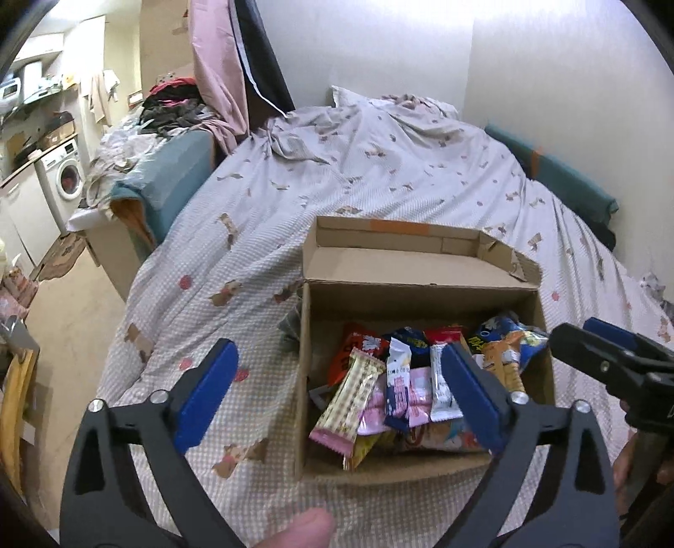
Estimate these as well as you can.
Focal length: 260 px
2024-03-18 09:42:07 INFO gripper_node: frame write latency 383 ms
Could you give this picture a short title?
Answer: Robot gripper reaching for snacks
Give me the depth of the point at [379, 316]. I need it in cm.
Answer: 31 cm.
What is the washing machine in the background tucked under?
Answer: The washing machine is under a countertop.
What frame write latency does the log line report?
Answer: 383 ms
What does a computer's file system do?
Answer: It organizes how data is stored, named and retrieved on a storage device.
90 cm: is the point at [456, 95] farther than that from the camera? Return a boolean.
Answer: True
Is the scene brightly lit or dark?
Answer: Brightly lit
Say the depth of the open cardboard box at [417, 303]. I need it in cm.
Answer: 28 cm.
